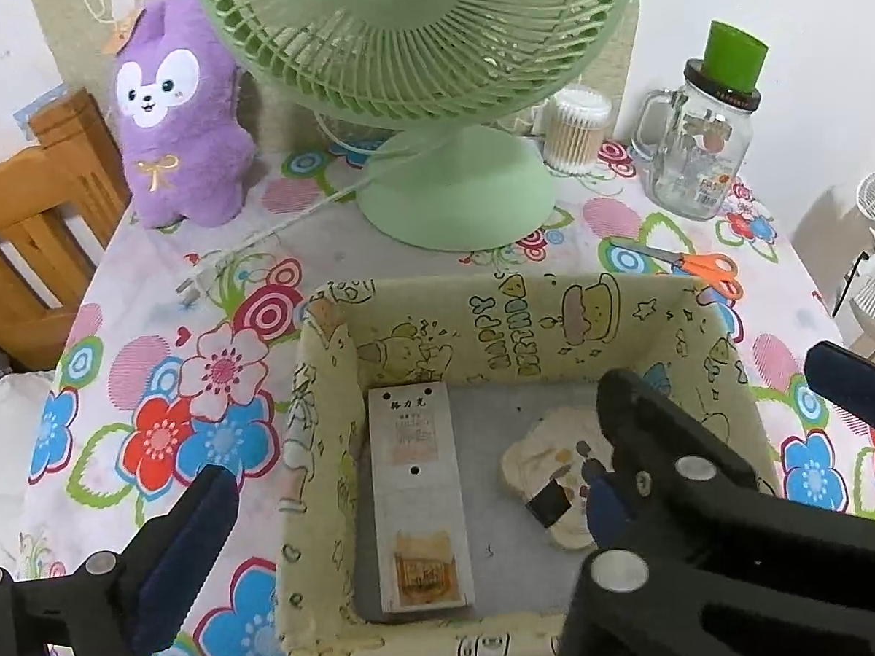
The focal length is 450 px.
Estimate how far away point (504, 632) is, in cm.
12.5
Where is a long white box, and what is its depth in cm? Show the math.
Pixel: (415, 492)
Edges: (373, 505), (462, 495)
Apparent size = sqrt((462 - 373)**2 + (505 - 495)**2) = 90 px
True size ~ 4.4 cm
Distance from the camera = focal length * true size / apparent size = 450 * 4.4 / 90 = 22.0 cm
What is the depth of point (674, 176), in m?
0.33
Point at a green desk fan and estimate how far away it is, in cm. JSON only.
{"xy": [448, 186], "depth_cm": 34.8}
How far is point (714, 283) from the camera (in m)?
0.31
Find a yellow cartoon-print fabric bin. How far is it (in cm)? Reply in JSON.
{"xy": [514, 317], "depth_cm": 20.9}
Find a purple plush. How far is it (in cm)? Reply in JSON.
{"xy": [179, 127], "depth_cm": 30.0}
